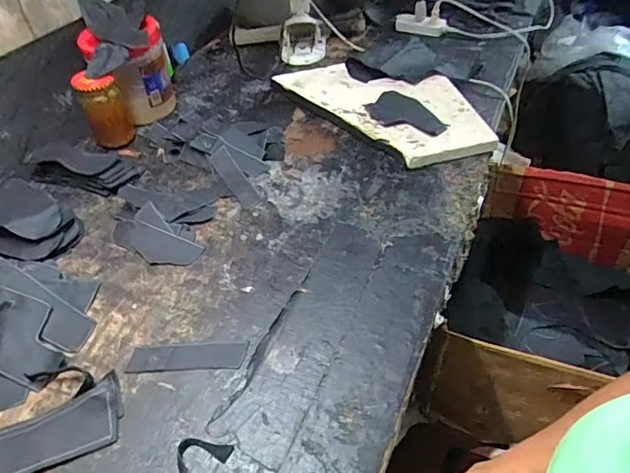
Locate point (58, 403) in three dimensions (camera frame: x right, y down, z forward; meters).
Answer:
(-0.249, 0.162, 0.472)

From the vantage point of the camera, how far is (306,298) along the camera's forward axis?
0.54 metres

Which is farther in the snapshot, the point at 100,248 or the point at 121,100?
the point at 121,100

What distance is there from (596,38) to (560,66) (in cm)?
10.2

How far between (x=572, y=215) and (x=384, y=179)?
0.36 metres

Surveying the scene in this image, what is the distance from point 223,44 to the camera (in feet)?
3.29

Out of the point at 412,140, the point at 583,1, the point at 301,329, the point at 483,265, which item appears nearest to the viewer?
the point at 301,329

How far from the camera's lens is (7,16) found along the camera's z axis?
2.272ft

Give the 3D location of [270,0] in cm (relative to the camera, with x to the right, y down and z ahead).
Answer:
(-9.5, -50.1, 103.0)

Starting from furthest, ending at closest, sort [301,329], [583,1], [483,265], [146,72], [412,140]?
1. [583,1]
2. [483,265]
3. [146,72]
4. [412,140]
5. [301,329]

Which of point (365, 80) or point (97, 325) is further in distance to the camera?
point (365, 80)

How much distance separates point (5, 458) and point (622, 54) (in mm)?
1466

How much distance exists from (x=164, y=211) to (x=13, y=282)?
0.18 m

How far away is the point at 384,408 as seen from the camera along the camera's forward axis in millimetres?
439

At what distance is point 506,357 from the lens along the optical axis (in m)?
0.59

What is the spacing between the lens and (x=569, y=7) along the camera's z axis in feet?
4.38

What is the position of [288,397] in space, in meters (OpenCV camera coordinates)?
(-0.024, 0.150, 0.454)

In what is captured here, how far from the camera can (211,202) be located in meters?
0.66

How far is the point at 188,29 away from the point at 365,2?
36.9cm

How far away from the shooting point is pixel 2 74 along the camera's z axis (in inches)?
27.45

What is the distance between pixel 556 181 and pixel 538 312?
0.21 m

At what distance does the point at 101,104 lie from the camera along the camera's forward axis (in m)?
0.73

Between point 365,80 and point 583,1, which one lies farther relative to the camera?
point 583,1
